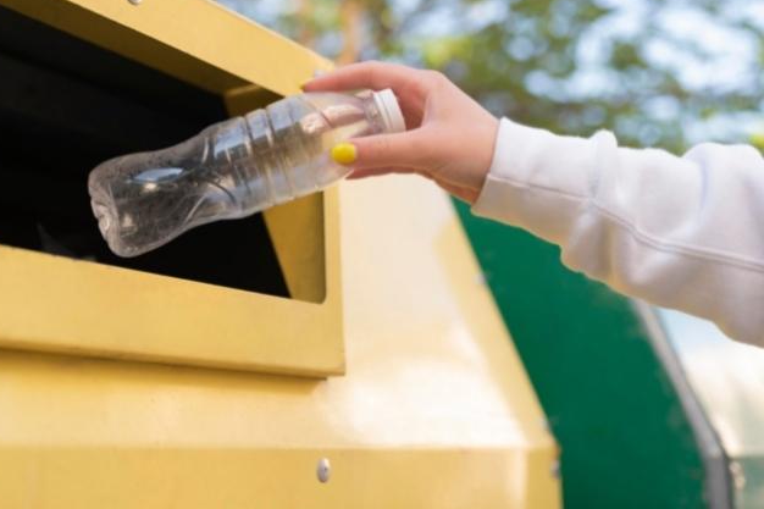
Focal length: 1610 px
Check whether the width of the clear plastic bottle is under 3 centimetres. Reply YES or NO. Answer: NO
Depth of the clear plastic bottle from the viewer? [centimeters] No need to be exact. Just the number. Answer: 99
How long is the clear plastic bottle in actual size? [centimeters] No need to be exact. Just the number. Answer: 19
